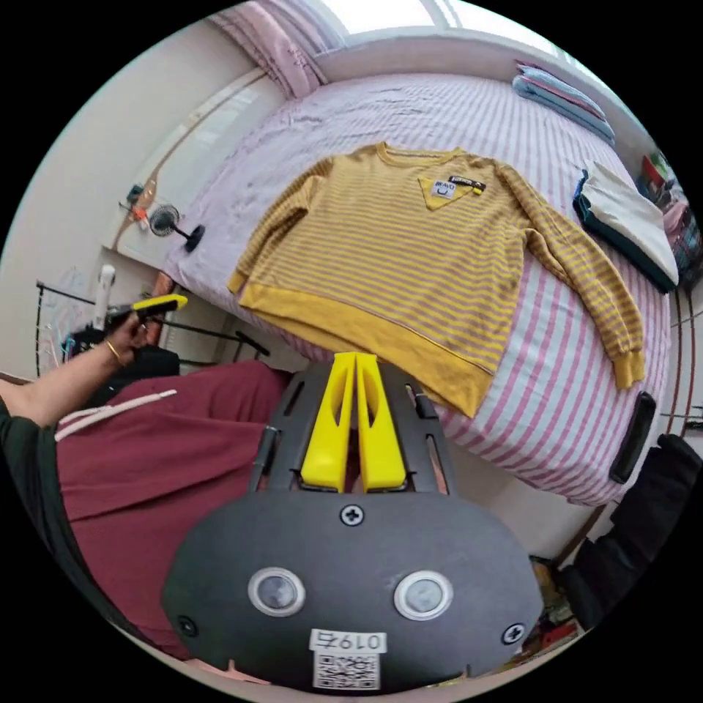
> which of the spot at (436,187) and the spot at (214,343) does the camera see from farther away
The spot at (214,343)
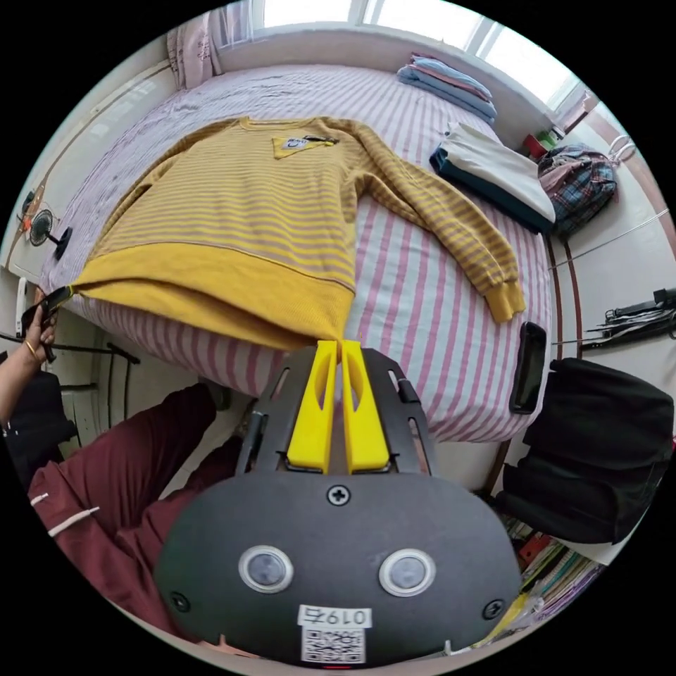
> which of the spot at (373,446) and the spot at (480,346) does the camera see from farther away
The spot at (480,346)
